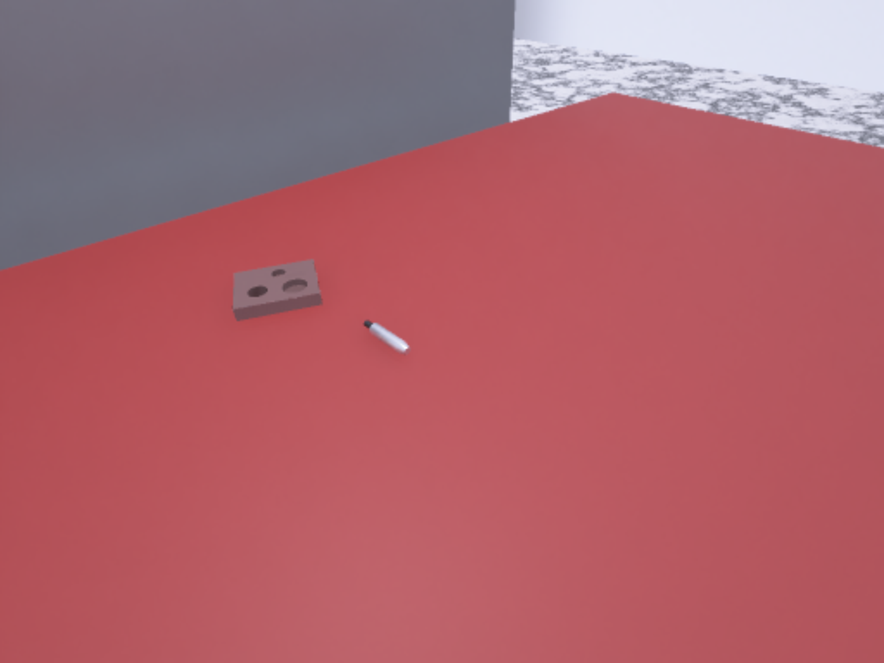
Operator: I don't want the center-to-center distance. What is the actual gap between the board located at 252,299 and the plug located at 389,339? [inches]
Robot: 2.1in
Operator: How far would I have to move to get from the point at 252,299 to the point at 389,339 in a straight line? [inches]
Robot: 5.1in
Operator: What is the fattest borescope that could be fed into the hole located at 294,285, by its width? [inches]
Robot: 0.9in
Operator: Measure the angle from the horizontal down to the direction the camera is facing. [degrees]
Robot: 38 deg
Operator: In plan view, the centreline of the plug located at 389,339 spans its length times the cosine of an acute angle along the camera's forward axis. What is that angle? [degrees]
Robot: 42 deg
